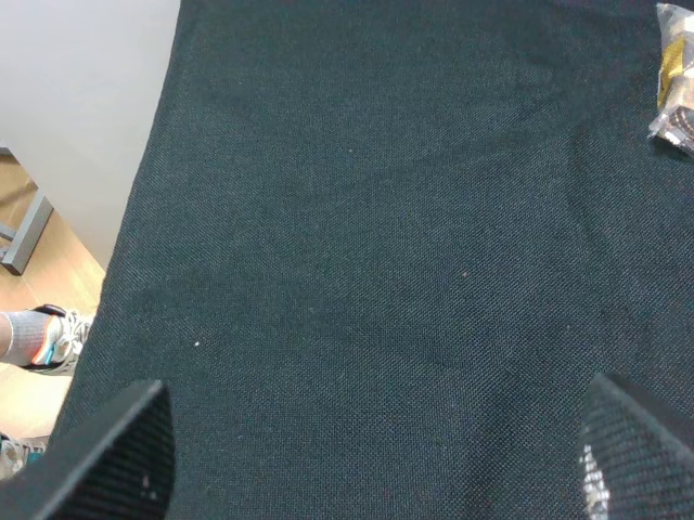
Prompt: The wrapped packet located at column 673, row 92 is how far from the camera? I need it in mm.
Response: 450 mm

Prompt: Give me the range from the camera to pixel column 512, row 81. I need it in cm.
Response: 49.2 cm

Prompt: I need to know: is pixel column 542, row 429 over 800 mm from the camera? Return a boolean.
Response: false

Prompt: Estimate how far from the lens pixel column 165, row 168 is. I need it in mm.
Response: 474 mm

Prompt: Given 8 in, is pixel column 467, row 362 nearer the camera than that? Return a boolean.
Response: false

